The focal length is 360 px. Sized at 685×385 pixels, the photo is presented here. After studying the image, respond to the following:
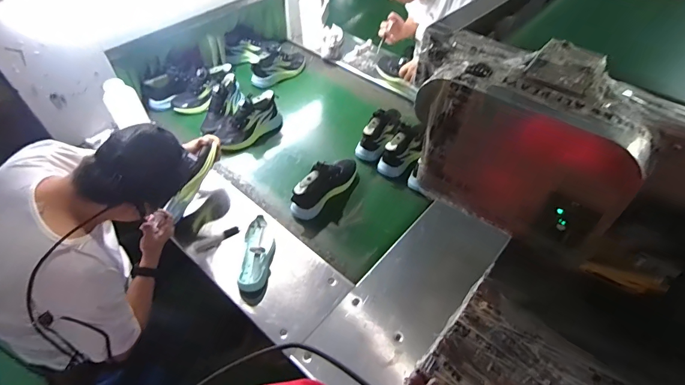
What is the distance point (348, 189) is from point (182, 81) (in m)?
0.83

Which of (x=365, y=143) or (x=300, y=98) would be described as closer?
(x=365, y=143)

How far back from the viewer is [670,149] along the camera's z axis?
0.41 meters

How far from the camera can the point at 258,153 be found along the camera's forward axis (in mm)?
1316

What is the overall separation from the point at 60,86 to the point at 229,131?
1.687 feet

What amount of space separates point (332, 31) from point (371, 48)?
216 millimetres

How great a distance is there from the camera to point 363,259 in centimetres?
103.0

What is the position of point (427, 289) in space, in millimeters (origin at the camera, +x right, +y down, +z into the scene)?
(214, 246, 919)

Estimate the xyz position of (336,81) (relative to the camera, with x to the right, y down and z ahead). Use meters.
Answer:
(-0.025, -0.488, 1.599)

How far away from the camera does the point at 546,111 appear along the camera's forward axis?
41.5cm

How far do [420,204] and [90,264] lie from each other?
855mm

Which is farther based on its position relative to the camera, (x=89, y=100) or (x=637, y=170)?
(x=89, y=100)

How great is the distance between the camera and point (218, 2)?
55.08 inches

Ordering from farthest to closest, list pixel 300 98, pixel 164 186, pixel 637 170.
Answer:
pixel 300 98
pixel 164 186
pixel 637 170

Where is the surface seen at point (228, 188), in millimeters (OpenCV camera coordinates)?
(-373, -15, 1191)

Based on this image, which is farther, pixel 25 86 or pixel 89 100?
pixel 89 100

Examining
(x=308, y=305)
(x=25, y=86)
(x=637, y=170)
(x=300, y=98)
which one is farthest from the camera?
(x=300, y=98)

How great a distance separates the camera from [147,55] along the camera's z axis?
1.29m

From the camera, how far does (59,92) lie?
1134 millimetres

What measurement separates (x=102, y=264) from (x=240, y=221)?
0.40 metres

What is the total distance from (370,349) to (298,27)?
58.95 inches

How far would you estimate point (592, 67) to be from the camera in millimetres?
407

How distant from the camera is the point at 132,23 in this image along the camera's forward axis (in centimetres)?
119.3
